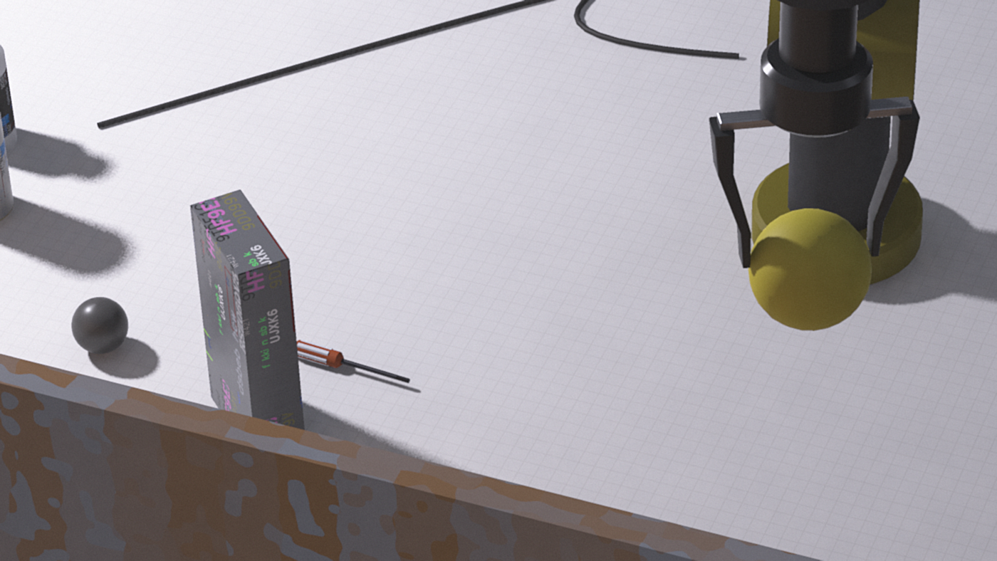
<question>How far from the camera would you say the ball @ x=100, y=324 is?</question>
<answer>approx. 2.65 meters</answer>
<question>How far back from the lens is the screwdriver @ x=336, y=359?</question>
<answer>approx. 2.65 meters</answer>
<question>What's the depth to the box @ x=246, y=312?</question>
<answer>approx. 2.49 meters</answer>
